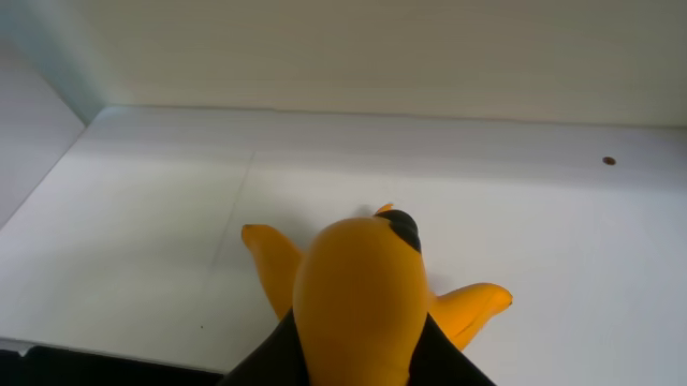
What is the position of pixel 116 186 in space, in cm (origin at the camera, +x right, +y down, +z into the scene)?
(-16.0, -0.6, 25.3)

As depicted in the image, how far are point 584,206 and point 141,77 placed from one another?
1.101ft

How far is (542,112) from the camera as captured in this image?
24.9 cm

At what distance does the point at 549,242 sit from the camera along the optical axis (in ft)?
0.650

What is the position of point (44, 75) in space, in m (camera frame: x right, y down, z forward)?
(-0.226, -0.092, 0.268)

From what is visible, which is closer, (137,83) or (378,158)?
(378,158)

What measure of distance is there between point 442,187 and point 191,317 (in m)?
0.170

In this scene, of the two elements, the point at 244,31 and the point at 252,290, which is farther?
the point at 244,31

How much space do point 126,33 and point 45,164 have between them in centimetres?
11.9

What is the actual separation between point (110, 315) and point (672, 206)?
334mm

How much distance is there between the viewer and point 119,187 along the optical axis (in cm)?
25.2

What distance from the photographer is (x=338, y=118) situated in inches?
10.88

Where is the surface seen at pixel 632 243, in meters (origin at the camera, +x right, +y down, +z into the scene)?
(0.167, 0.028, 0.194)

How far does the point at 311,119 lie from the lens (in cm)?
27.8

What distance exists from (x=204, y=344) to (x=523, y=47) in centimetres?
25.2

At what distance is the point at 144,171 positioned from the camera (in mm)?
260

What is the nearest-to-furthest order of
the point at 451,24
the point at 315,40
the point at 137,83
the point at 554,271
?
the point at 554,271, the point at 451,24, the point at 315,40, the point at 137,83

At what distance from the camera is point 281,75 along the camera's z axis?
0.259 metres

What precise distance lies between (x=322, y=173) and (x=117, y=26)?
18.3 cm

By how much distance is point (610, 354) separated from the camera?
6.37 inches

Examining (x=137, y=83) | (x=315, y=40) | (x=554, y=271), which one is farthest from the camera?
(x=137, y=83)

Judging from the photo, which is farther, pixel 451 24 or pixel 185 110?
pixel 185 110

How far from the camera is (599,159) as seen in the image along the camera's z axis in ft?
0.763
